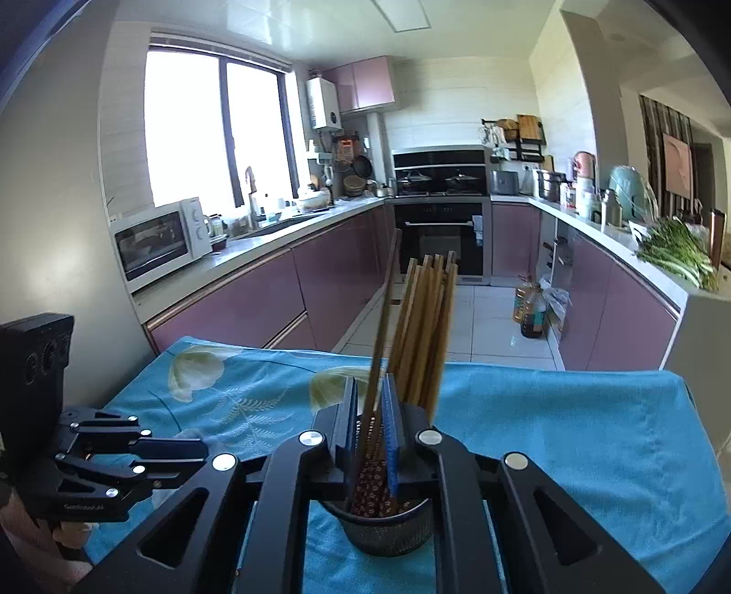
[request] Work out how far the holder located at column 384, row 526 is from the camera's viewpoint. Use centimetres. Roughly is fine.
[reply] 12 centimetres
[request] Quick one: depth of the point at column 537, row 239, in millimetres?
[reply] 1719 millimetres
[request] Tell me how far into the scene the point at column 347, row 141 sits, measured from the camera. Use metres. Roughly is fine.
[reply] 2.36 metres
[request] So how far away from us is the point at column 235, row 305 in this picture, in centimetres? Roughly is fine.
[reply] 87 centimetres
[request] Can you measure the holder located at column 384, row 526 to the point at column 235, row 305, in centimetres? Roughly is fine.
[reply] 89 centimetres
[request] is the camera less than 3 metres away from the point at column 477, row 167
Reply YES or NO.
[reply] YES
